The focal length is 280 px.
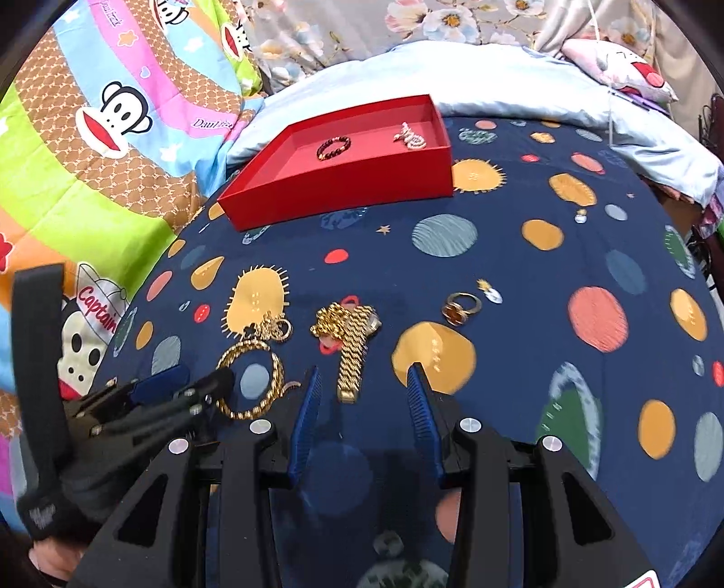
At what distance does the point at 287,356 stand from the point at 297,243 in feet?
0.376

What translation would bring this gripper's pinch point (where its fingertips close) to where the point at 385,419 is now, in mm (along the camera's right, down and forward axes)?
(10, 25, 11)

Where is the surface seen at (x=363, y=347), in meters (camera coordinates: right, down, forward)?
(0.000, 0.026, 0.169)

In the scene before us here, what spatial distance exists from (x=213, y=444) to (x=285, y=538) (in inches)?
3.66

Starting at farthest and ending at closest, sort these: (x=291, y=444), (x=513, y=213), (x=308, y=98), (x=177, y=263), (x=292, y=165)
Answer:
(x=308, y=98) → (x=292, y=165) → (x=177, y=263) → (x=513, y=213) → (x=291, y=444)

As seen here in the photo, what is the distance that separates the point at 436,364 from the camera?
15.0 centimetres

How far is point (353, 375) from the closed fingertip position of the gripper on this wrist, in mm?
29

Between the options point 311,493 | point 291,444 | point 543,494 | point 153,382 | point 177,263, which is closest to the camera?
point 543,494

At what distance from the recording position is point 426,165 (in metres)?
0.208

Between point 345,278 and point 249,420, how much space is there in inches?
4.80

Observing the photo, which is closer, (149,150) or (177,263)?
(177,263)

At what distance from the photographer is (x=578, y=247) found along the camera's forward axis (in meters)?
0.166

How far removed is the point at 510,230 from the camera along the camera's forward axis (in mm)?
192

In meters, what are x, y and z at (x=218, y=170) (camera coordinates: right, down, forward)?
(-0.286, -0.263, 0.451)

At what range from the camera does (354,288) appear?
0.200 meters

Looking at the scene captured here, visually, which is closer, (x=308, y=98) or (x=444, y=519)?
(x=444, y=519)

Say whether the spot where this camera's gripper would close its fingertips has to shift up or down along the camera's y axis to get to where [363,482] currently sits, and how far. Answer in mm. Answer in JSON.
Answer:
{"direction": "down", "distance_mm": 55}

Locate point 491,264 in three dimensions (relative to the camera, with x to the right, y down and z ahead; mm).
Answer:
(88, -27, 179)

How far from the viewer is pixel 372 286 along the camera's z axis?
0.196 m

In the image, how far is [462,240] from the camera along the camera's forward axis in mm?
198

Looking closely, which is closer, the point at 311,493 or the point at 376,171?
the point at 311,493

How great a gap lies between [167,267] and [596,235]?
48.8cm

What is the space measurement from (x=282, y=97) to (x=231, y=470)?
3.319ft

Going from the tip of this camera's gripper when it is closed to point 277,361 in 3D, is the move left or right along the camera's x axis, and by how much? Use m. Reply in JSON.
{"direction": "left", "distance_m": 0.059}

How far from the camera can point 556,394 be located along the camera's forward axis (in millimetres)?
118

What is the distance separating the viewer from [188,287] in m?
0.264

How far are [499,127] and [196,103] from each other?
72.1cm
